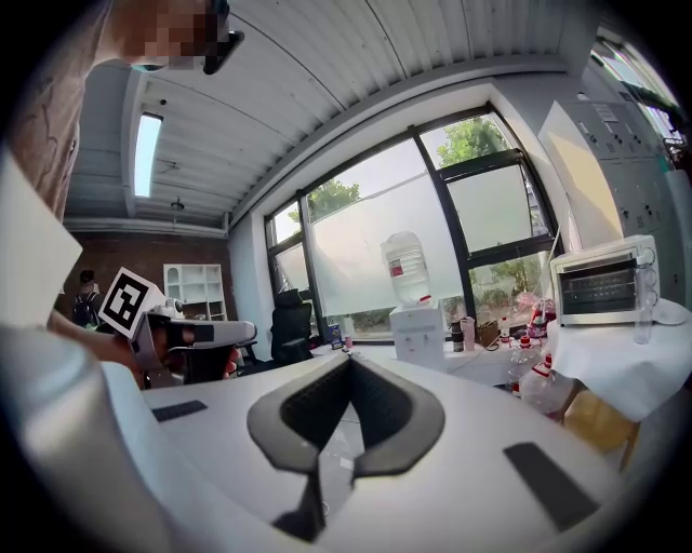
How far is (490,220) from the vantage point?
3.723 ft

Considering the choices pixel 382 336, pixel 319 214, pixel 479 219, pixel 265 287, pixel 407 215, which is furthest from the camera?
pixel 265 287

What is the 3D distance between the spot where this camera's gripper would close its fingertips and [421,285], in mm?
968

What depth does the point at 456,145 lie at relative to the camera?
1214 mm

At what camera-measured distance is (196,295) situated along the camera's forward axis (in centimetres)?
218.0

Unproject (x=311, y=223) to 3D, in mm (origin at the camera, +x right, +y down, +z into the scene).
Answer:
(-511, -733, 2182)

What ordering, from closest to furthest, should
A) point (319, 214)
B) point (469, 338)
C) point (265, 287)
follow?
point (469, 338)
point (319, 214)
point (265, 287)

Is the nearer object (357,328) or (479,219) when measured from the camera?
(479,219)

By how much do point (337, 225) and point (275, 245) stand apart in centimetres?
123.7

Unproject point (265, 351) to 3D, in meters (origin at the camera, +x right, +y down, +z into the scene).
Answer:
(-1.371, 1.250, 2.386)

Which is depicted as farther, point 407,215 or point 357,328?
point 357,328

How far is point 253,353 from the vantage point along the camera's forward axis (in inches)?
54.50

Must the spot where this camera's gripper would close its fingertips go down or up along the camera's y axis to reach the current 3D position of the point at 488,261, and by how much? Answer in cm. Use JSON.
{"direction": "up", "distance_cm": 16.8}

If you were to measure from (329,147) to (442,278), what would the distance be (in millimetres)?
1843

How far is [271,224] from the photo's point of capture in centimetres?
268.0

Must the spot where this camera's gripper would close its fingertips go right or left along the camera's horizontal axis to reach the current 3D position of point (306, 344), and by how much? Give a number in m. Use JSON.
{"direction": "left", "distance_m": 0.401}

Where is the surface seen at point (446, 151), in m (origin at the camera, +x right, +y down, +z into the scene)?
(0.984, -1.259, 1.278)

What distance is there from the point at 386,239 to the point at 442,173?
0.847m

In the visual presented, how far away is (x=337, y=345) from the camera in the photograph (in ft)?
5.896

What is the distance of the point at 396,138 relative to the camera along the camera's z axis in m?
1.479

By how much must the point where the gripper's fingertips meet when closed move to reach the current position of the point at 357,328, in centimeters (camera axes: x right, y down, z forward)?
(10.8, 57.9, 178.1)

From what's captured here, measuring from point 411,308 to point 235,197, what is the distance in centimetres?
312.2

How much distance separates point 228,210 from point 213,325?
351.4cm

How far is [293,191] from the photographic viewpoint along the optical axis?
220.2cm

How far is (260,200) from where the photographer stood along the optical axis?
230.5cm

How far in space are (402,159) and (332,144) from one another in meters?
0.798

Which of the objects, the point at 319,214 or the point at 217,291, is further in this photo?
the point at 217,291
